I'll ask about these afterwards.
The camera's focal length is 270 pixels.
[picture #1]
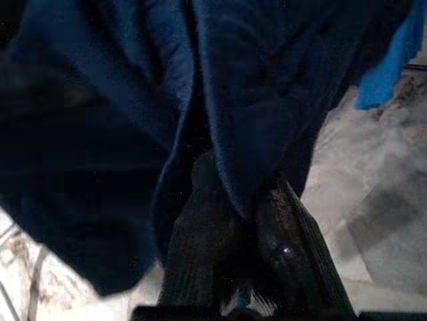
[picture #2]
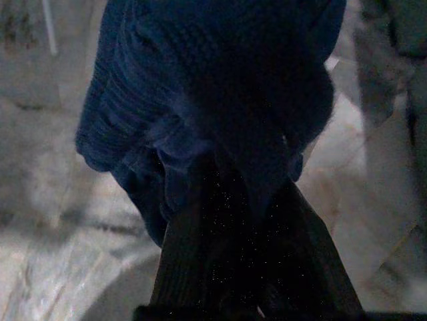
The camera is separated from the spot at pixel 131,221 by 0.671 m.
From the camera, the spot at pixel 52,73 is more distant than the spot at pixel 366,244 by 0.138 m.
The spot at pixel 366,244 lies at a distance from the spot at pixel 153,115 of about 0.785 m.
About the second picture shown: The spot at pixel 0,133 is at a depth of 0.740 m.
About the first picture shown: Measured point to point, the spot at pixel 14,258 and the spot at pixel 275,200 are 1.059 m apart.
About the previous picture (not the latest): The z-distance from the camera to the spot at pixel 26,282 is 0.792 m.
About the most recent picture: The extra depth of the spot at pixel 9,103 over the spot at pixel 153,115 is 0.711 m.
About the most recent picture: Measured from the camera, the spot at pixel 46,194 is 0.677 m away.
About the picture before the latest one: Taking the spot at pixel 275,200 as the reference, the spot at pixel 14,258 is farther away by 0.786 m.
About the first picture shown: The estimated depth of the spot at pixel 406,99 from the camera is 0.958 m.
